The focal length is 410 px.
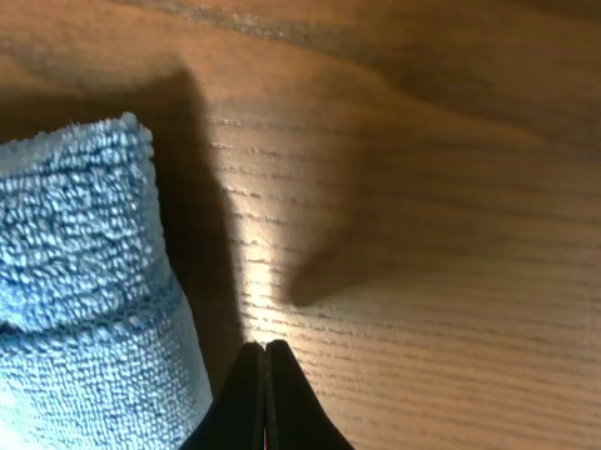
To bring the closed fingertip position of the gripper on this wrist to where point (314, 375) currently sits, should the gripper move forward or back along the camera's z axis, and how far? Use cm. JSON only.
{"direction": "forward", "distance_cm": 2.1}

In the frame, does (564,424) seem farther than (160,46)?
Yes

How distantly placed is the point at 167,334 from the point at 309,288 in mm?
37

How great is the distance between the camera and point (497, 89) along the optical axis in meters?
0.084

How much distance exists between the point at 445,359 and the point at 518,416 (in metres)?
0.026

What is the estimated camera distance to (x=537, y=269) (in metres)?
0.097

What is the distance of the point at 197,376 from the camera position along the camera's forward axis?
10.0 centimetres

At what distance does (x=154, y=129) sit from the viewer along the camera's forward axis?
94 millimetres

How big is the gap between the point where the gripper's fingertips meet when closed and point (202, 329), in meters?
0.027

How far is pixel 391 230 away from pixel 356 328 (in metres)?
0.029

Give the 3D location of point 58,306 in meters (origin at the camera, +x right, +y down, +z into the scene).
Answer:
(-0.052, 0.018, 0.082)

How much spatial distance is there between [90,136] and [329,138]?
0.162 ft

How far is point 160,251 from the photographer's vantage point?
0.088 m

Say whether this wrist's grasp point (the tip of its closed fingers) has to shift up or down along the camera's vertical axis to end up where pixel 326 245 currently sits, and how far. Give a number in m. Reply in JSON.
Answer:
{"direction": "up", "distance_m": 0.029}

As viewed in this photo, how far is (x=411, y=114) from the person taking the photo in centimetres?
8.7

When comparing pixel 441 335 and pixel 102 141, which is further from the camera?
pixel 441 335

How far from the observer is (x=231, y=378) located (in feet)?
0.242

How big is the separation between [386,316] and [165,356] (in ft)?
0.180

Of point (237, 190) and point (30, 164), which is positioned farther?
point (237, 190)

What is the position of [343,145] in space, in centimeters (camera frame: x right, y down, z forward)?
(0.9, -1.8, 9.1)

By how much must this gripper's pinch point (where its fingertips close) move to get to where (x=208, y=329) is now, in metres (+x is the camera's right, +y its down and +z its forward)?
(-0.016, -0.005, 0.019)

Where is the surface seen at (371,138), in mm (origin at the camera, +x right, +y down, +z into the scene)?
(15, -19, 90)

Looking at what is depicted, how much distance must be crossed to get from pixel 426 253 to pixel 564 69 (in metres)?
0.045

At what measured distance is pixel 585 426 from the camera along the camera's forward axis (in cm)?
11.2

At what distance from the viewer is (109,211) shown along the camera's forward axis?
0.078 m
